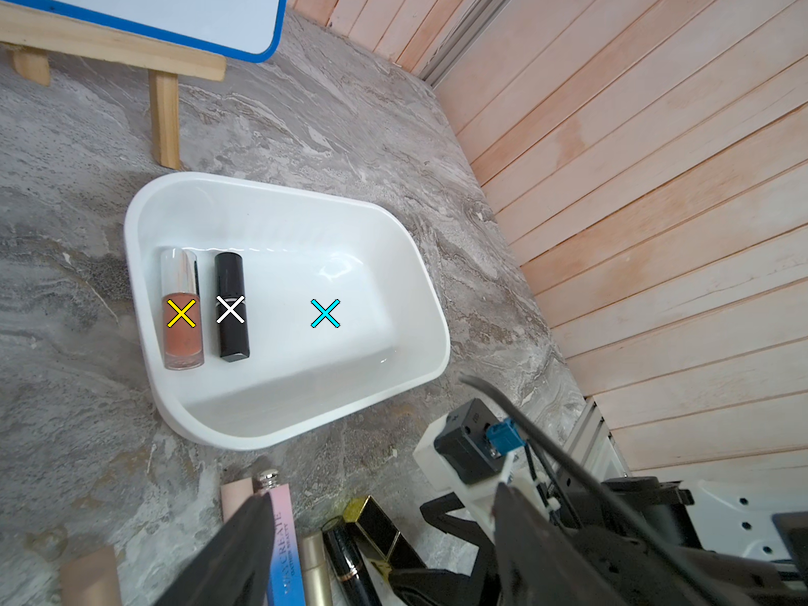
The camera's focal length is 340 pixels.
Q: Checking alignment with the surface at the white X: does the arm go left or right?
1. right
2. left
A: 2
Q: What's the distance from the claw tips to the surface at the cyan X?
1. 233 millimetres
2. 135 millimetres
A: 1
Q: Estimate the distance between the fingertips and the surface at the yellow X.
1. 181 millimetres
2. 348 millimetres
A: 1
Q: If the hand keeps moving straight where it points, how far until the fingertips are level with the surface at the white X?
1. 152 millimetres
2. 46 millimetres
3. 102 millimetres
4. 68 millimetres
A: 1
